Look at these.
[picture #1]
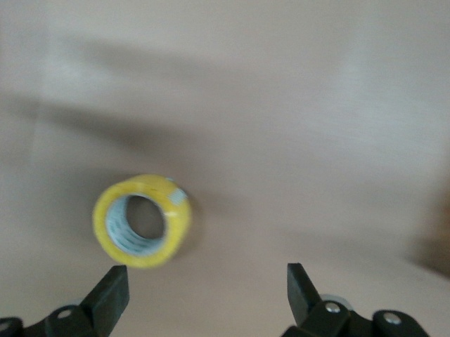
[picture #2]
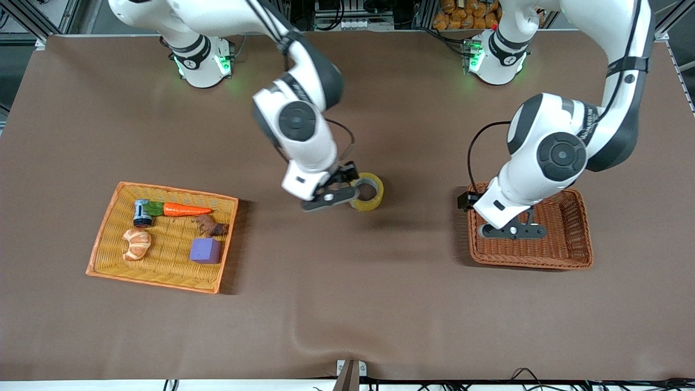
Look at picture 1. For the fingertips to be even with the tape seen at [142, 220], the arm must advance 0.21m.
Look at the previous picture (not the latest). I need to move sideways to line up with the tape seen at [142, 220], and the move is 0.10m left.
